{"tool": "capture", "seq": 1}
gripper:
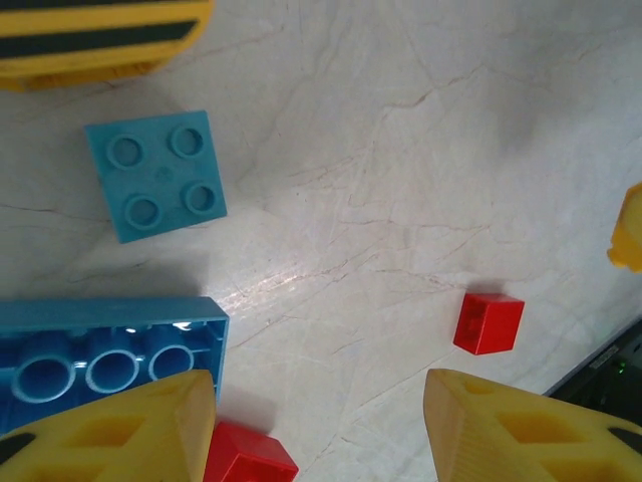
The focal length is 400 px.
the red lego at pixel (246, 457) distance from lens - 14 centimeters
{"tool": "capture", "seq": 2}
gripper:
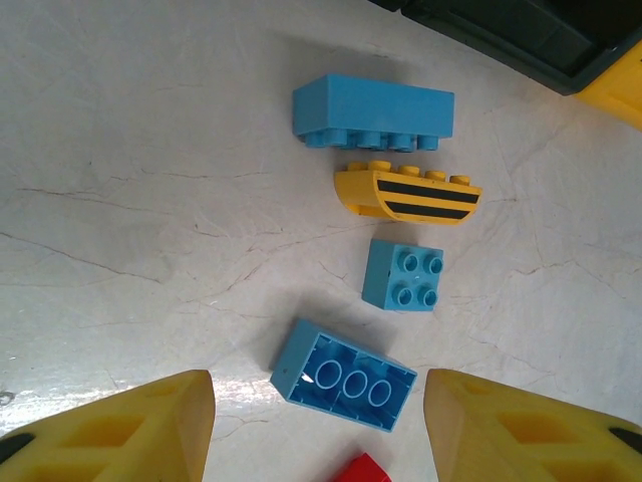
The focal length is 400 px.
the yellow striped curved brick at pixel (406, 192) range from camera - 16 centimeters
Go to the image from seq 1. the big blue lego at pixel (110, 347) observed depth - 11 centimeters
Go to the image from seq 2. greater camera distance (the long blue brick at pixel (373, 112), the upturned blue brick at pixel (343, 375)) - the upturned blue brick
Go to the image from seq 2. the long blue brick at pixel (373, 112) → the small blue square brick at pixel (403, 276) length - 8 centimeters
